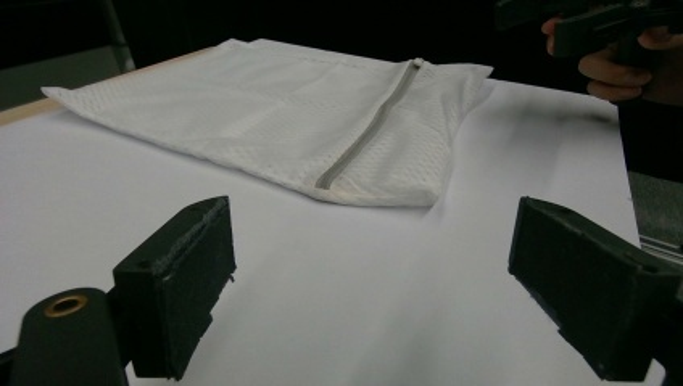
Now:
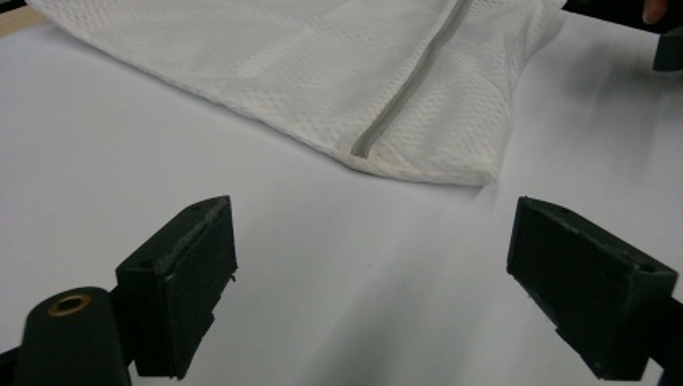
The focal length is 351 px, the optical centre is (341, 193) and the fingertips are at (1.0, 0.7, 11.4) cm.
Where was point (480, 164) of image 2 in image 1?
[426, 187]
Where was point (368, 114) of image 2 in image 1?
[330, 158]
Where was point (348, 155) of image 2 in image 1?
[313, 188]
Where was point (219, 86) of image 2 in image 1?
[203, 144]
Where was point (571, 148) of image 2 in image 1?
[506, 175]
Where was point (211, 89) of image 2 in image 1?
[197, 146]
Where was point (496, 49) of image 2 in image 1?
[435, 103]
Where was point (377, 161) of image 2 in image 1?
[338, 191]
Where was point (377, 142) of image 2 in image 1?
[338, 177]
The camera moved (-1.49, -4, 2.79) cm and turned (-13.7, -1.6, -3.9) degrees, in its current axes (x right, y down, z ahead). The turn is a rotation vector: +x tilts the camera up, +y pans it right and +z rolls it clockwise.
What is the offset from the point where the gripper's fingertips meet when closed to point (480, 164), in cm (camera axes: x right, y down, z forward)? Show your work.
Same point in image 1: (426, 187)
Lens distortion: small
With the camera's turn undone = (426, 187) rotated by (13.7, 1.6, 3.9) degrees = (443, 107)
Shift in y = 107 - 164 = -57 px
Pixels from centre = 107 - 193 = -86 px
Depth = (focal length * move down - pixels from centre * move ahead) / shift = (351 * (-4) - (-86) * 2.79) / (-57) = (-1404 - (-239.94)) / (-57) = -1164.06 / (-57) = 20.4 cm
Right of the camera = (x - centre x) * depth / focal length = (480 - 341) * 20.4 / 351 = 8.1 cm
Down from the camera = (y - centre y) * depth / focal length = (164 - 193) * 20.4 / 351 = -1.7 cm
From the fingertips = (right, down, depth) - fingertips = (8.1, -1.7, 20.4) - (1.0, 0.7, 11.4) = (7.1, -2.4, 9.0) cm
Between the fingers? no
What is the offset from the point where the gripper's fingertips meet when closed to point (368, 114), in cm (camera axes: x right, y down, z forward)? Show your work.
Same point in image 1: (330, 158)
Lens distortion: small
With the camera's turn undone = (330, 158) rotated by (13.7, 1.6, 3.9) degrees = (345, 69)
Shift in y = 69 - 114 = -45 px
Pixels from centre = 69 - 193 = -124 px
Depth = (focal length * move down - pixels from centre * move ahead) / shift = (351 * (-4) - (-124) * 2.79) / (-45) = (-1404 - (-345.96)) / (-45) = -1058.04 / (-45) = 23.5 cm
Right of the camera = (x - centre x) * depth / focal length = (368 - 341) * 23.5 / 351 = 1.8 cm
Down from the camera = (y - centre y) * depth / focal length = (114 - 193) * 23.5 / 351 = -5.3 cm
From the fingertips = (right, down, depth) - fingertips = (1.8, -5.3, 23.5) - (1.0, 0.7, 11.4) = (0.8, -6.0, 12.1) cm
Between the fingers? no
